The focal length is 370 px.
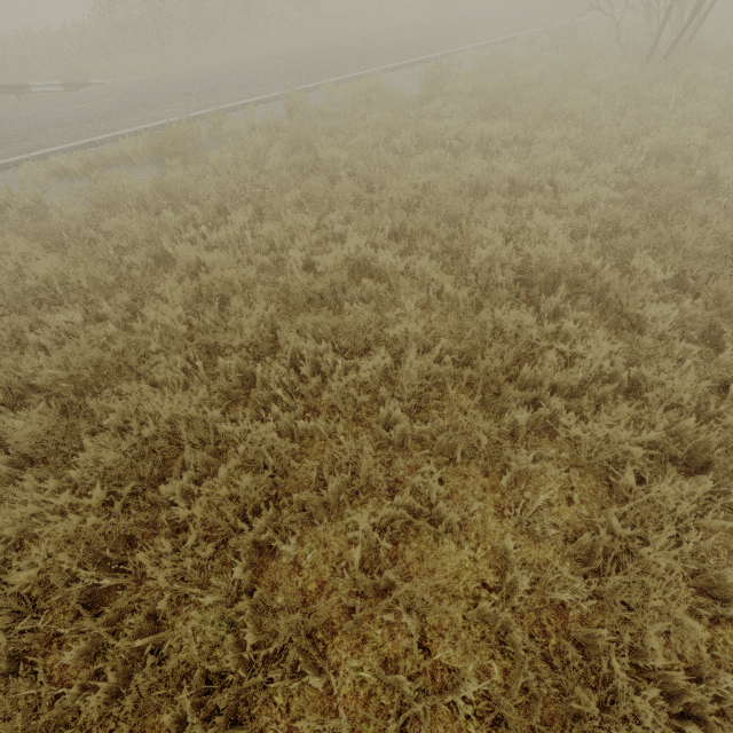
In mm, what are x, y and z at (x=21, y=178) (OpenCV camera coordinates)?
(-7677, -4189, 8148)

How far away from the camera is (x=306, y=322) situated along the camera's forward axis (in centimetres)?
392

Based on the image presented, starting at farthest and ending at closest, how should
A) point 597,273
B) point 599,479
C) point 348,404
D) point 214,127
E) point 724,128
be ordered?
point 214,127
point 724,128
point 597,273
point 348,404
point 599,479

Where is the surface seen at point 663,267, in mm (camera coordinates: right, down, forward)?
(3465, -1155, 4273)

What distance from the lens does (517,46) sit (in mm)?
12883

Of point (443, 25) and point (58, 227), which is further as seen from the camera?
point (443, 25)

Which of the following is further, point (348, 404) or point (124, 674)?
point (348, 404)

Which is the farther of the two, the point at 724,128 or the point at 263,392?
the point at 724,128

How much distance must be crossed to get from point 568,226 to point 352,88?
7.00 meters

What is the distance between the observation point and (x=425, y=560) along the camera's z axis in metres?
2.73

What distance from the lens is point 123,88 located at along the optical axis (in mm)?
12828

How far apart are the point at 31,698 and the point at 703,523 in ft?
14.1

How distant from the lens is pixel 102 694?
2180 millimetres

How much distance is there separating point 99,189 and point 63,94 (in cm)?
1187

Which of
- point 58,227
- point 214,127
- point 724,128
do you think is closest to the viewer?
point 58,227

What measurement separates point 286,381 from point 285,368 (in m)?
0.20

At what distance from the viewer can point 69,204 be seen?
288 inches

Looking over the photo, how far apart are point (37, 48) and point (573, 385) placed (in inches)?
1035

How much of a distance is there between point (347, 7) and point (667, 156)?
28081 mm

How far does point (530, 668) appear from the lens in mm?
2283

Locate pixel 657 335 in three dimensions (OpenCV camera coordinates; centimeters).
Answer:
(290, -31, 365)

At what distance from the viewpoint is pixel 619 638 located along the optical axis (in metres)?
2.28

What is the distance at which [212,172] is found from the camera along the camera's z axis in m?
7.61
